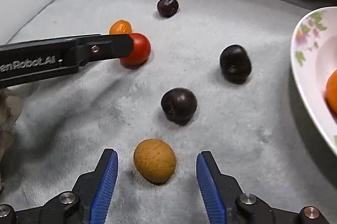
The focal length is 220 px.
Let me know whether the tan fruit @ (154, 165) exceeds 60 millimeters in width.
No.
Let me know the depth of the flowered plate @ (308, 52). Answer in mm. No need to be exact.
137 millimeters.
